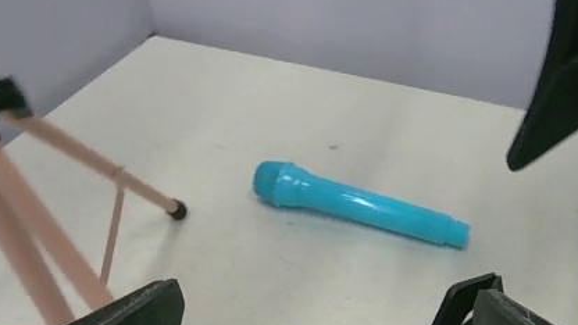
The fingertips would draw level with the blue microphone at 360,204 after a forward move of 30.4 cm.
Relative to the end effector, the blue microphone at 360,204 falls on the right.
